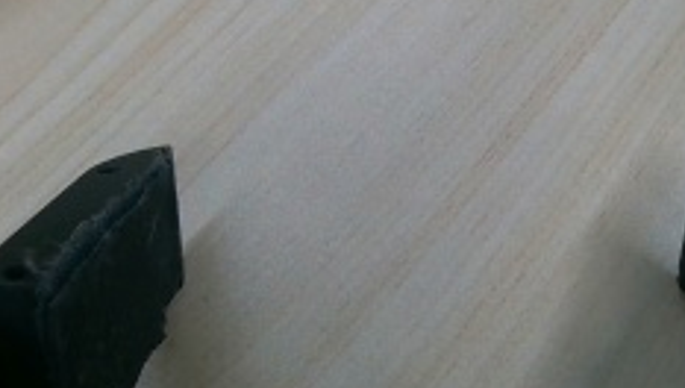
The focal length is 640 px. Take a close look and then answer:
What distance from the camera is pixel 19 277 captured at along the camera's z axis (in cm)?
6.4

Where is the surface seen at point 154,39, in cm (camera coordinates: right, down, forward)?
(-3.7, -3.1, 12.6)

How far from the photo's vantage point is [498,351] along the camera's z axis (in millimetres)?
100

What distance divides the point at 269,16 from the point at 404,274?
59 mm

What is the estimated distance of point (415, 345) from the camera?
3.98 inches

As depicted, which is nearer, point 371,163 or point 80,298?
point 80,298

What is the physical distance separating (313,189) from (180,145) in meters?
0.026

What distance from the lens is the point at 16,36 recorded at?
0.128 meters

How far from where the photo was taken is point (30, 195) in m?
0.114

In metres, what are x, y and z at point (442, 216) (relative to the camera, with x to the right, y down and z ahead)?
(0.017, 0.004, 0.109)

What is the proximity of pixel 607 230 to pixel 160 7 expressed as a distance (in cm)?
9.6

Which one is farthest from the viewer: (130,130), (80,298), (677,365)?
(130,130)

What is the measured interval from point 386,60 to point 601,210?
48 mm

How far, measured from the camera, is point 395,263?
4.19 inches

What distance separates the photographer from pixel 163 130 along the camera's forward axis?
11.8 centimetres

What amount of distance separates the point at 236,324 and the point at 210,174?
2.7 centimetres

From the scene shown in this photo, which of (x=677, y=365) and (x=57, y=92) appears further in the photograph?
(x=57, y=92)

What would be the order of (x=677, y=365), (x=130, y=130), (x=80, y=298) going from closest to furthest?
1. (x=80, y=298)
2. (x=677, y=365)
3. (x=130, y=130)

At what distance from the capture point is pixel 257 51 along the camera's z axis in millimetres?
124

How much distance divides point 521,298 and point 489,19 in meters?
0.056

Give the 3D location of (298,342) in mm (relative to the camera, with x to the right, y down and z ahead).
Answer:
(-7, 23, 102)

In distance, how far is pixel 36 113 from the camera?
0.120m

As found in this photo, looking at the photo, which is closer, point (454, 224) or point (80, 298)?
point (80, 298)
